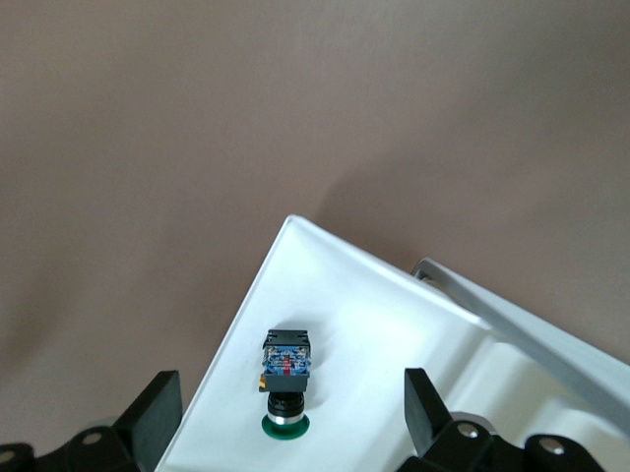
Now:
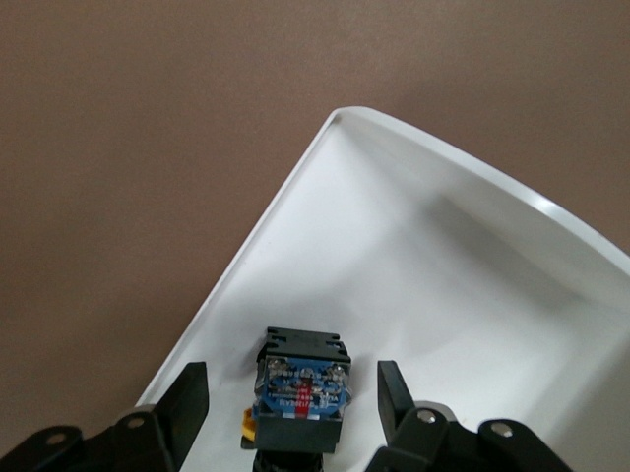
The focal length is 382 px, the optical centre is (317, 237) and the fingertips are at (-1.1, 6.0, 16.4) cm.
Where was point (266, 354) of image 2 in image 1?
[266, 345]
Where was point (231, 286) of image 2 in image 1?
[248, 311]
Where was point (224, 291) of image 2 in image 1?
[245, 313]
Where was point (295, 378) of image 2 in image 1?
[281, 356]
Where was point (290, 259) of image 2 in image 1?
[277, 294]
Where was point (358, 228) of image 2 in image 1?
[311, 275]
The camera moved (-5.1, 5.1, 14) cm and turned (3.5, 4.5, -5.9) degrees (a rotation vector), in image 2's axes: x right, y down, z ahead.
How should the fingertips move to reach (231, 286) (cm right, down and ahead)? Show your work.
Same point in image 1: (248, 311)
Lens distortion: small
With the camera's turn undone = (248, 311) rotated by (-3.5, -4.5, 5.9) degrees = (207, 328)
Disparity in y = 328 − 286 = 42 px
Pixels from centre = 328 − 237 = 91 px
Depth = (focal length × move down − pixels from centre × move ahead) / disparity = (382 × 5.1 − 91 × 14) / 42 = (1948.2 − 1274) / 42 = 674.2 / 42 = 16.1 cm
Right of the camera = (x − centre x) × depth / focal length = (231 − 317) × 16.1 / 382 = -3.6 cm
Down from the camera = (y − centre y) × depth / focal length = (286 − 237) × 16.1 / 382 = 2.1 cm
Offset = (right, down, depth) − fingertips = (-3.6, 2.1, 16.1) − (-1.1, 6.0, 16.4) = (-2.5, -3.9, -0.3) cm
If I closed now, would that point be between the fingertips? no
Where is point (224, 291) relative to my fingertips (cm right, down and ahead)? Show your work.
Same point in image 1: (245, 313)
Lens distortion: small
With the camera's turn undone = (245, 313) rotated by (-3.5, -4.5, 5.9) degrees = (203, 330)
Disparity in y = 330 − 291 = 39 px
Pixels from centre = 330 − 237 = 93 px
Depth = (focal length × move down − pixels from centre × move ahead) / disparity = (382 × 5.1 − 93 × 14) / 39 = (1948.2 − 1302) / 39 = 646.2 / 39 = 16.6 cm
Right of the camera = (x − centre x) × depth / focal length = (224 − 317) × 16.6 / 382 = -4.0 cm
Down from the camera = (y − centre y) × depth / focal length = (291 − 237) × 16.6 / 382 = 2.3 cm
Offset = (right, down, depth) − fingertips = (-4.0, 2.3, 16.6) − (-1.1, 6.0, 16.4) = (-2.9, -3.7, 0.2) cm
If I closed now, would that point be between the fingertips? no
